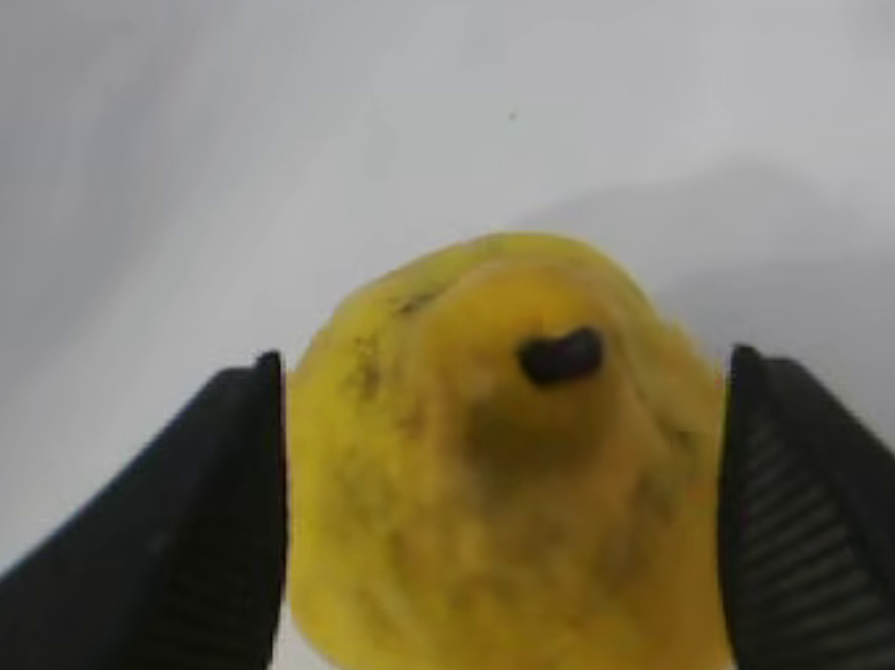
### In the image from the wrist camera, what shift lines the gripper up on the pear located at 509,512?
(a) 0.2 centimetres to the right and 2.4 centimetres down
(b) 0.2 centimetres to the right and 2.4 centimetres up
(a)

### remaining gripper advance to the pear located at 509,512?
1.9 centimetres

